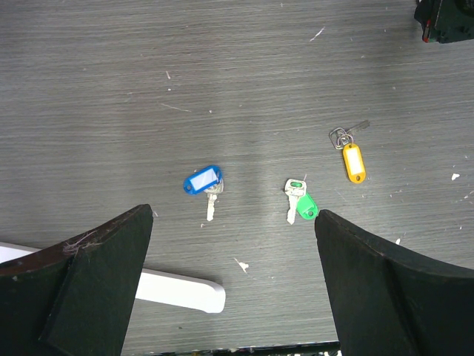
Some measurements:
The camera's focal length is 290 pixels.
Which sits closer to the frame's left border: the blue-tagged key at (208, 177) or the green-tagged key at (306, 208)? the blue-tagged key
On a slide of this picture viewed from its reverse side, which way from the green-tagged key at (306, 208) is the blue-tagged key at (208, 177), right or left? right
